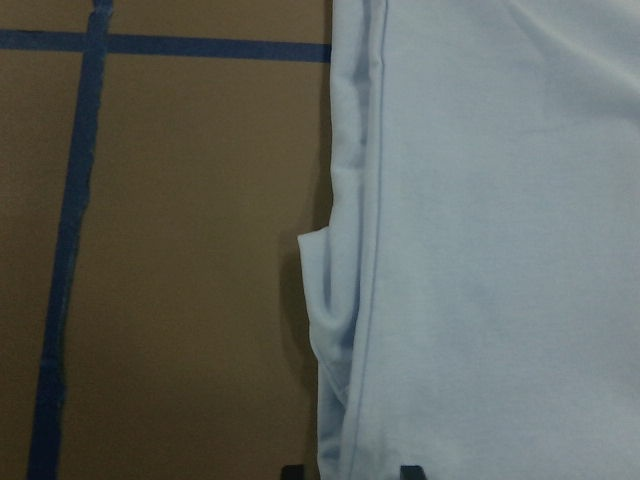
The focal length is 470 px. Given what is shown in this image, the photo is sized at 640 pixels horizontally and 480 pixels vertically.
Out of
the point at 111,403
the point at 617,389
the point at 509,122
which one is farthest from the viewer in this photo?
the point at 509,122

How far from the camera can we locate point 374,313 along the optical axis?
183 mm

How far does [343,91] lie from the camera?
0.212 metres

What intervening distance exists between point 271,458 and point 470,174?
0.143 metres

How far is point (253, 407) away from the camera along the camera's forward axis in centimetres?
17.3

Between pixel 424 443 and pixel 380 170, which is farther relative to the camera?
pixel 380 170

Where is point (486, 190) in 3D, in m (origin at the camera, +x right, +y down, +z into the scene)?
(0.073, -0.023, 0.206)

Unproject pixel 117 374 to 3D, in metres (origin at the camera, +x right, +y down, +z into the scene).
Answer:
(-0.075, 0.049, 0.172)

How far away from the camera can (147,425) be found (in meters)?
0.169

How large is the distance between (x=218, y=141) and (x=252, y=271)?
0.059 m

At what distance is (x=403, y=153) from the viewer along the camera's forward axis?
204 millimetres

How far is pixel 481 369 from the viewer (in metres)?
0.187

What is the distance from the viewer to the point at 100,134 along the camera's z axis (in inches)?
7.71

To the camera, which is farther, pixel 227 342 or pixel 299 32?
pixel 299 32

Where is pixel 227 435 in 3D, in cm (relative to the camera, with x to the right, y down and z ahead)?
(-3.4, 7.0, 17.0)

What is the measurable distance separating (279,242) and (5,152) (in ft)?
0.388

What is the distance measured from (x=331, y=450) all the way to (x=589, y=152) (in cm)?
17.5

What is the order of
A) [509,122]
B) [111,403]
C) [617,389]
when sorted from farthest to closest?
[509,122], [617,389], [111,403]

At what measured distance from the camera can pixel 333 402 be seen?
0.581ft

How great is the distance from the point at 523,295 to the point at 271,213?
0.111 m

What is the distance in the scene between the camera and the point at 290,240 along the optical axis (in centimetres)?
19.1

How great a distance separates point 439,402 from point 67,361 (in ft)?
0.464

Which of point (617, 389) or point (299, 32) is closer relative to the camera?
point (617, 389)
